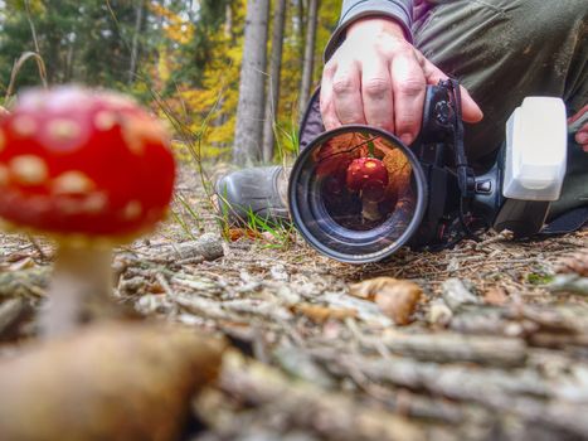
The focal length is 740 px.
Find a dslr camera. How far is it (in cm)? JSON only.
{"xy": [424, 180], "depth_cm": 47.0}
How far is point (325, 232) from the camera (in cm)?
50.5
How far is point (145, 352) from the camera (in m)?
0.302
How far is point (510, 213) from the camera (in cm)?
53.5
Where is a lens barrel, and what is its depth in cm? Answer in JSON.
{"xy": [356, 194], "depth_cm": 50.7}
